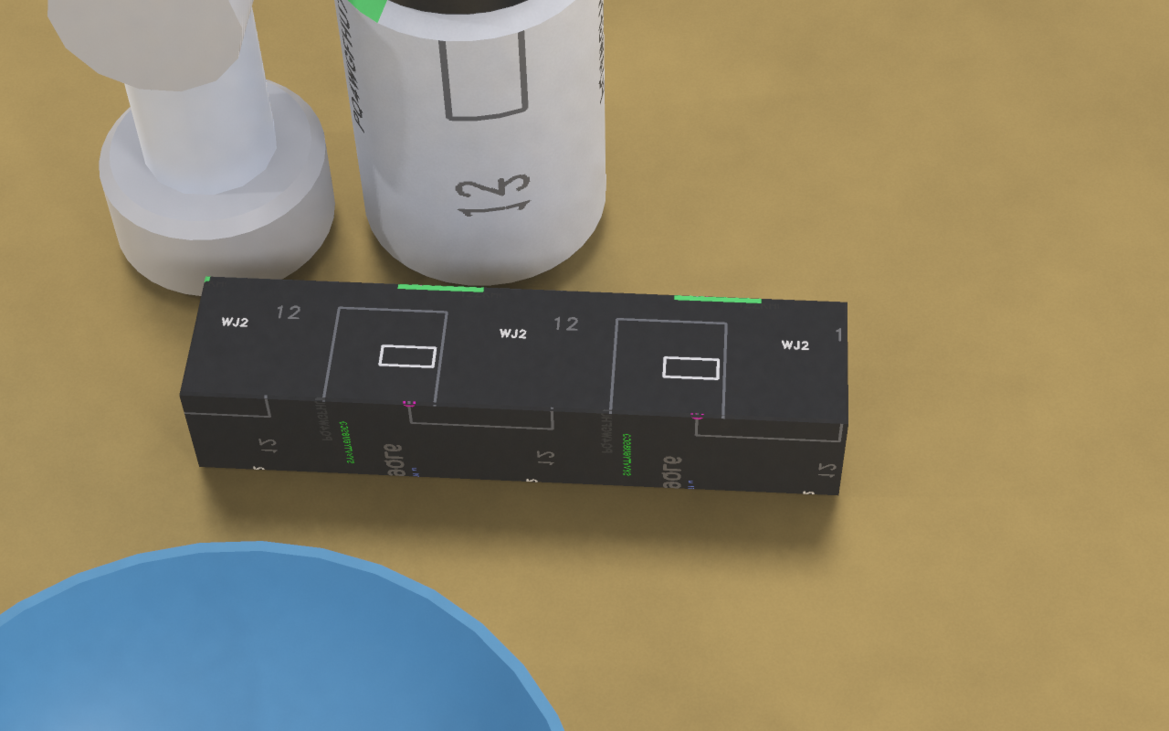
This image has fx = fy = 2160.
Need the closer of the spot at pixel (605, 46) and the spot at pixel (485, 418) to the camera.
spot at pixel (485, 418)
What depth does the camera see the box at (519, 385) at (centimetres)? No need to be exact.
61
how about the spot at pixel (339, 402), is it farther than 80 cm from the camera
nope
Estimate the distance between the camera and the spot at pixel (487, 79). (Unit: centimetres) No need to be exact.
60
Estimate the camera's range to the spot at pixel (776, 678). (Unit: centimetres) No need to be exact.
59
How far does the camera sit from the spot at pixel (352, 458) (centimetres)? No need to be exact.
63
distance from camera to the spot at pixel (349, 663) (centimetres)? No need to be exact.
56
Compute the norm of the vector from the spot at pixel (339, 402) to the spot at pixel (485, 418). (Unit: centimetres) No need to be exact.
4
